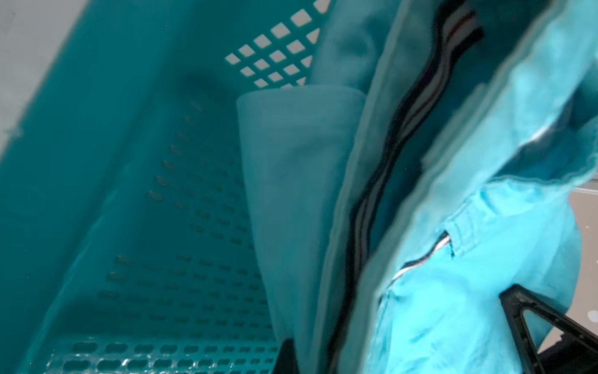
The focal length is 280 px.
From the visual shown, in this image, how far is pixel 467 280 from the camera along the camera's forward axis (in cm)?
16.9

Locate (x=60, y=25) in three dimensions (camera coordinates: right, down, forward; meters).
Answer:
(-0.103, -0.066, 0.132)

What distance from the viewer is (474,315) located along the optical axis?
0.589 ft

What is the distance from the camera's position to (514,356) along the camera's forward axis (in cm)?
19.6

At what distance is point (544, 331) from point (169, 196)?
0.287 m

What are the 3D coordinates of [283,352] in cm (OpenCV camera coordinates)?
(-0.4, 4.4, 8.1)

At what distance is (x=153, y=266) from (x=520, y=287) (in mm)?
248

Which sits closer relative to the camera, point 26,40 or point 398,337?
point 26,40

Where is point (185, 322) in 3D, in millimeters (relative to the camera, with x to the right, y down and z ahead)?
(-73, 83, 191)

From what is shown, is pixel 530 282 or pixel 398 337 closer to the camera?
pixel 398 337

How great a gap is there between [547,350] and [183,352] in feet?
0.892

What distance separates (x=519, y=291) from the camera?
192 mm

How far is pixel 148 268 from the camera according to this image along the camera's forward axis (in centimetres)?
17.1

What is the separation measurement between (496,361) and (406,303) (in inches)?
4.23

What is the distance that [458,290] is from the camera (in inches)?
6.63

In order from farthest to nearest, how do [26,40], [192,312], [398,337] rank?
[192,312]
[398,337]
[26,40]

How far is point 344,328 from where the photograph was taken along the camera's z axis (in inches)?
2.44

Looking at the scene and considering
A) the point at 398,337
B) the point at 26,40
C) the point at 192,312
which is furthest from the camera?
the point at 192,312

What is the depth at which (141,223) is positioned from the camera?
0.535 ft

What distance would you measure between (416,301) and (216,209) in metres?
0.133

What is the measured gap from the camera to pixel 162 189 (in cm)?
16.7

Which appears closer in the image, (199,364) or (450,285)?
(450,285)

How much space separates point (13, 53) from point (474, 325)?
0.278 meters
